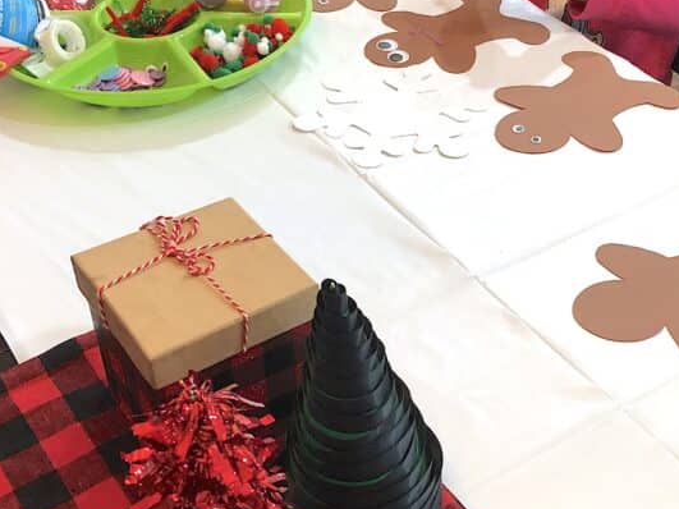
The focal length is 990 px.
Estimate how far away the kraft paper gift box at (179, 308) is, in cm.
62.8
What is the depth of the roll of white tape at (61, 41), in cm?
100.4
